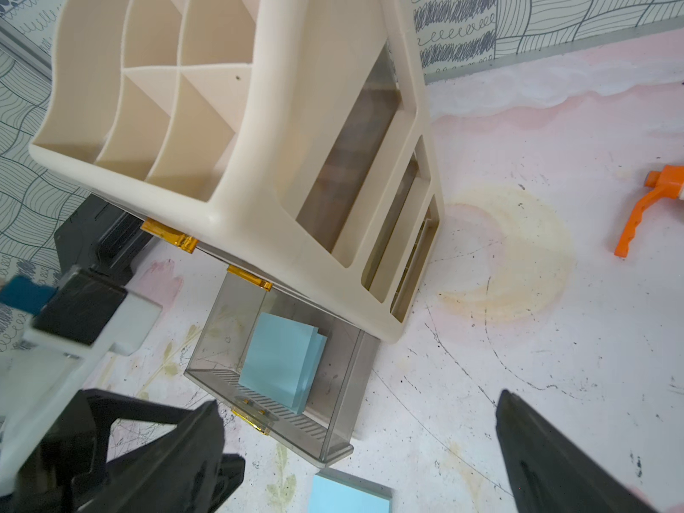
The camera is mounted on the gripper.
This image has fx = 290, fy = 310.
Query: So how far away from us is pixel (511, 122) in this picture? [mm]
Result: 349mm.
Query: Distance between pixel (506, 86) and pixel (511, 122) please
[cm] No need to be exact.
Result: 6cm.
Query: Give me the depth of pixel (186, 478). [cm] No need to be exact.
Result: 8cm.
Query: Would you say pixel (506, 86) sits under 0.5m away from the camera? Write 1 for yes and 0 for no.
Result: 1
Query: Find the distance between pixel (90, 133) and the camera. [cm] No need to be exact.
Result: 20cm.
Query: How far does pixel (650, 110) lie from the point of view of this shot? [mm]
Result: 289mm.
